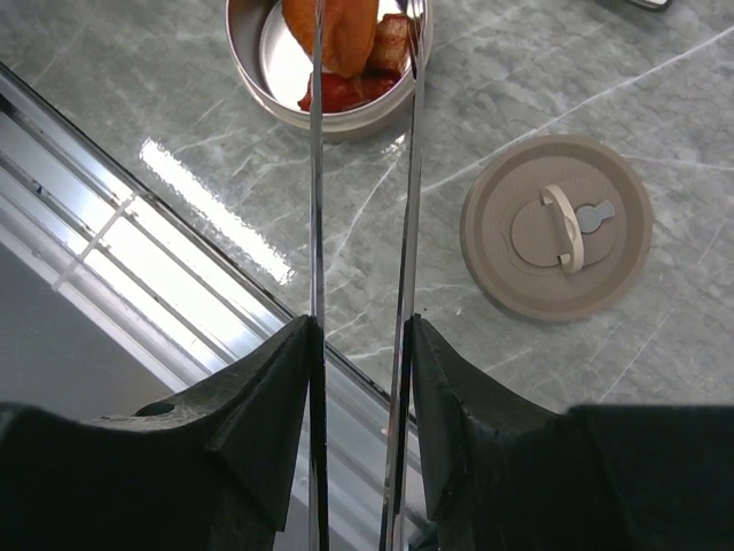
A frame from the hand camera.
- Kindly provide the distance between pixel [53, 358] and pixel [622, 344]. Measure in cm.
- 38.9 centimeters
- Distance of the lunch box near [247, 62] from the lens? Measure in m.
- 0.263 meters
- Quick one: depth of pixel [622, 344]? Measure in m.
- 0.298 meters
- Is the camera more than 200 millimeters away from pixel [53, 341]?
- yes
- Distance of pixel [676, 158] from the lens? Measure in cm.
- 29.0 centimeters
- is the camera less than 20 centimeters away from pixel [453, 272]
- no
